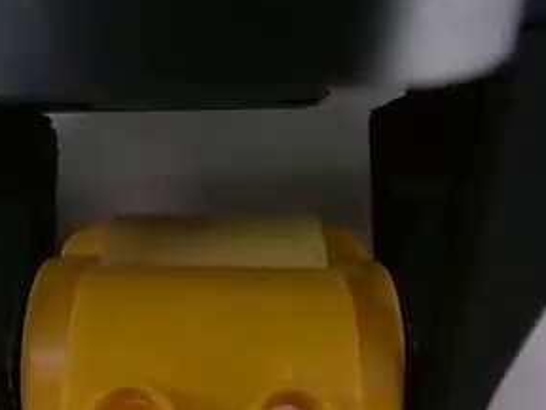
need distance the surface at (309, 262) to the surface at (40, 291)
35 millimeters

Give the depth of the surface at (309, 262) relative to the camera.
98 millimeters

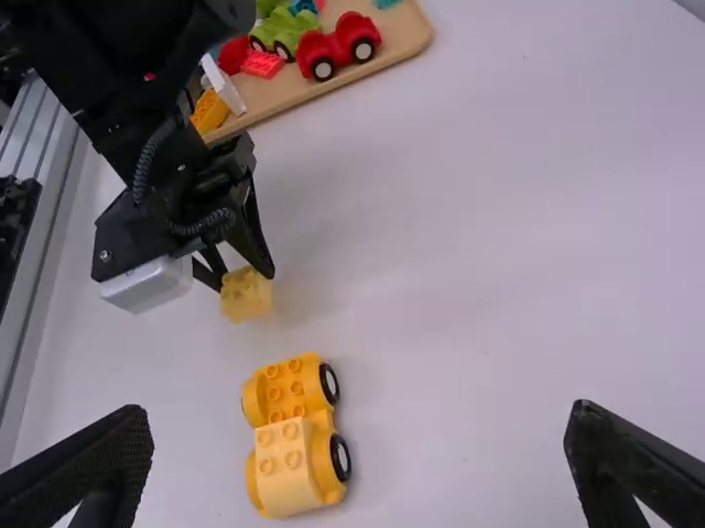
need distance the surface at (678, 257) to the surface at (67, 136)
679 millimeters

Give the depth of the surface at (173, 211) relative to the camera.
231 millimeters

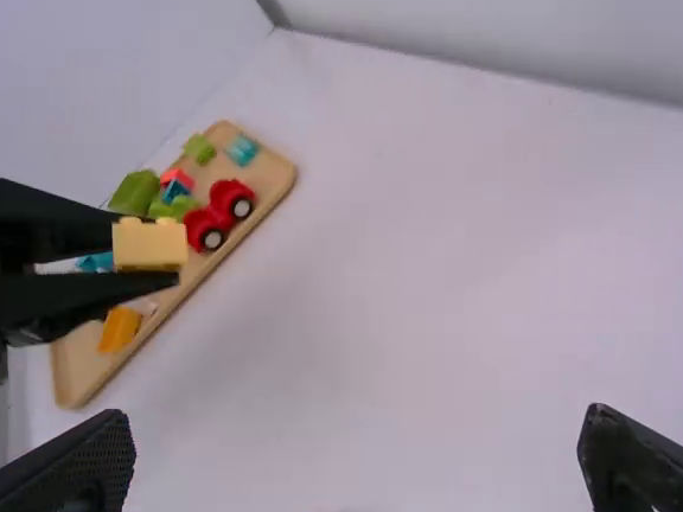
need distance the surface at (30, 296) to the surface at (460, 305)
260 millimeters

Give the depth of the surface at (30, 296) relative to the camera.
196 millimeters

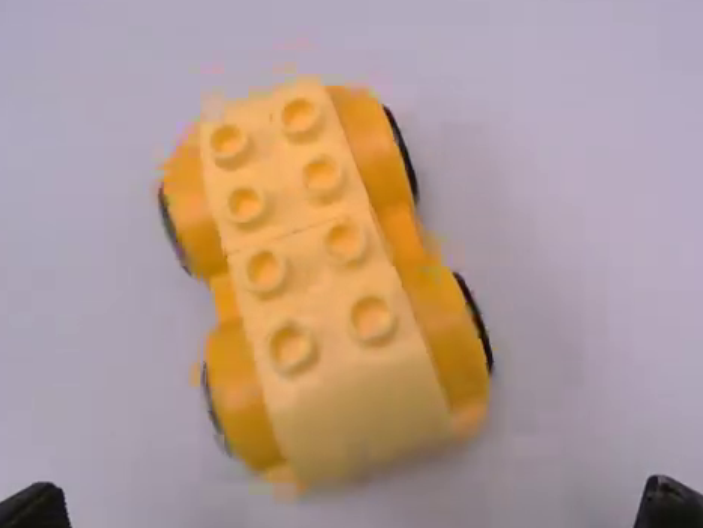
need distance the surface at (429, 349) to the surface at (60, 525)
70 millimeters

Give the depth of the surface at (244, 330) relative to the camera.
119 millimeters

